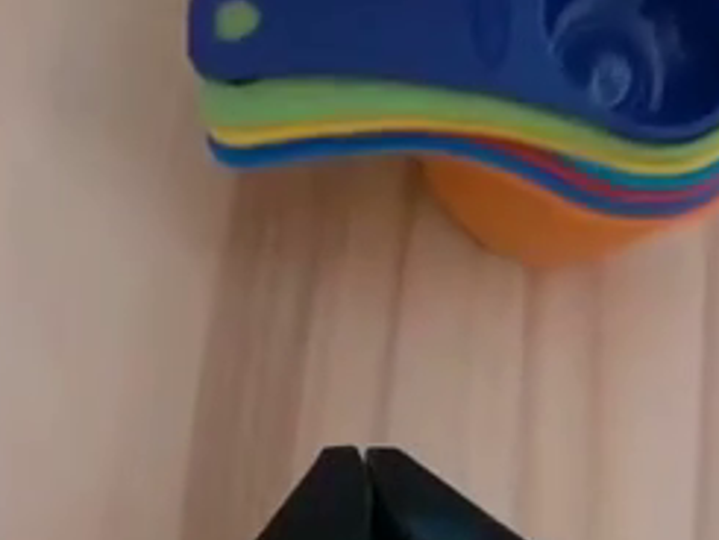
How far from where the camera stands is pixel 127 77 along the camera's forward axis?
0.266 meters

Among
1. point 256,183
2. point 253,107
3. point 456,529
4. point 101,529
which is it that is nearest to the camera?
point 456,529

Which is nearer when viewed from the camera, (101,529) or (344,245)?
(101,529)

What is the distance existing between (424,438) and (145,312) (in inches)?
3.25

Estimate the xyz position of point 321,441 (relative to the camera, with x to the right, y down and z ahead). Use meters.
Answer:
(-0.011, 0.046, 0.252)

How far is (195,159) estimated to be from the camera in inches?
10.41

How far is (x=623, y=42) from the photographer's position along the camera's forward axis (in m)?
0.235

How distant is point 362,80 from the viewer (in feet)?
0.682

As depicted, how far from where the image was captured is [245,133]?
20.7cm

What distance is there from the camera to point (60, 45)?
26.4 cm

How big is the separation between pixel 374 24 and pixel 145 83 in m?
0.085

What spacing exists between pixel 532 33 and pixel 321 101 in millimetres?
50

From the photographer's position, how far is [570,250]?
0.267 m

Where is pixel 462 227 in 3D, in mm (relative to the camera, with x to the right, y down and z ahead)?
(29, -12, 277)

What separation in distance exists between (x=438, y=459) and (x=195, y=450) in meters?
0.066

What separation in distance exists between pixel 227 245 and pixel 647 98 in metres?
0.113

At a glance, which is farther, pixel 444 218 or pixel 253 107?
pixel 444 218

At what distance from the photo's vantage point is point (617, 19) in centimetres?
23.5

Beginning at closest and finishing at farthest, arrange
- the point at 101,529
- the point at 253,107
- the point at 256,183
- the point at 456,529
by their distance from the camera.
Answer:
1. the point at 456,529
2. the point at 253,107
3. the point at 101,529
4. the point at 256,183

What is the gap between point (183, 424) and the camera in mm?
244

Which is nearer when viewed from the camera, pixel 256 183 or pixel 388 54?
pixel 388 54

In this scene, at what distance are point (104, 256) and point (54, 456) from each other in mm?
54

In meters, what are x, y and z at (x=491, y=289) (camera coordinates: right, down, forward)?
(0.037, 0.006, 0.276)
